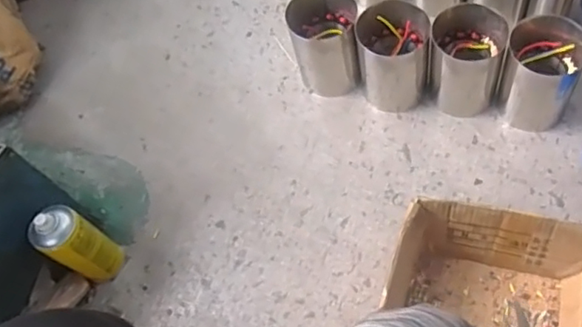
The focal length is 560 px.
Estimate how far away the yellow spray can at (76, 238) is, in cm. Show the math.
Edges: (34, 217), (120, 270)
Physical span ≈ 14.7 cm
Span in pixels = √((120 - 34)² + (270 - 217)²) = 101 px
Depth = focal length · physical span / span in pixels = 560 · 14.7 / 101 = 81.5 cm
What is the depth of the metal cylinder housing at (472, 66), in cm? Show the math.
Edges: (469, 3), (469, 117)
Physical span ≈ 19.6 cm
Span in pixels = 117 - 3 = 114 px
Depth = focal length · physical span / span in pixels = 560 · 19.6 / 114 = 96.3 cm
